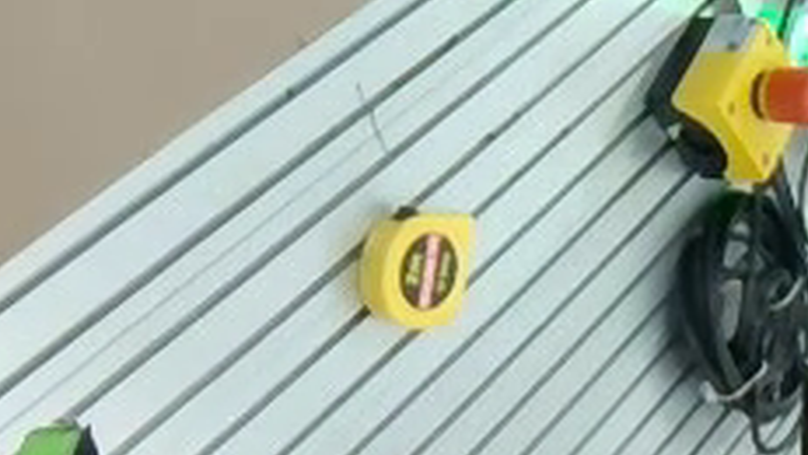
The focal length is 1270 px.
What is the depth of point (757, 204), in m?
0.839
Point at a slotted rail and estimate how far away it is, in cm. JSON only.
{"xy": [470, 117], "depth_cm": 68.2}
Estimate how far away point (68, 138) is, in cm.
36.9
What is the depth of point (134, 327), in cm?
54.6
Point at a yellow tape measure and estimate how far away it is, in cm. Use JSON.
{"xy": [424, 267], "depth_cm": 63.7}
